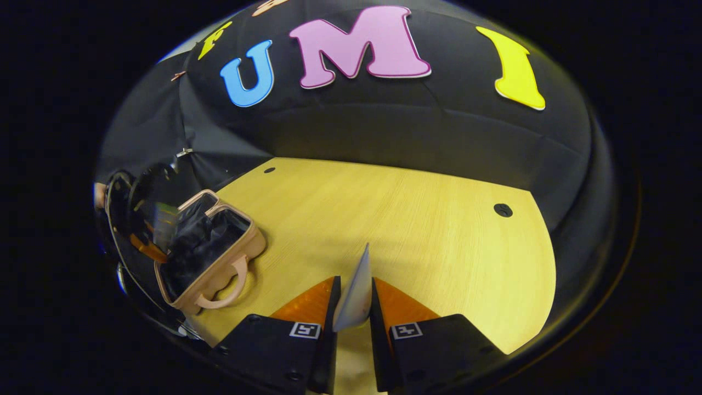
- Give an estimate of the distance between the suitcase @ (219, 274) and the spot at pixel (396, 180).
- It's about 50.1 cm.
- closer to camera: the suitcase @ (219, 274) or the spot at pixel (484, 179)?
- It looks like the suitcase @ (219, 274) is nearer.
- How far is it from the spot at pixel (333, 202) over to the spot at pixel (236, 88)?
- Roughly 65.2 cm.
